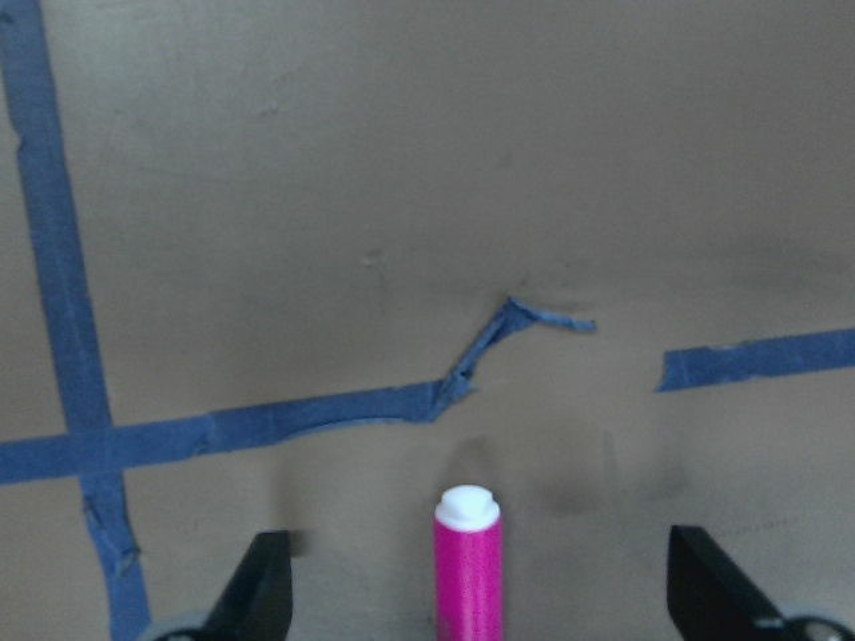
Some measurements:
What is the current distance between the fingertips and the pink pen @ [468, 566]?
17 mm.
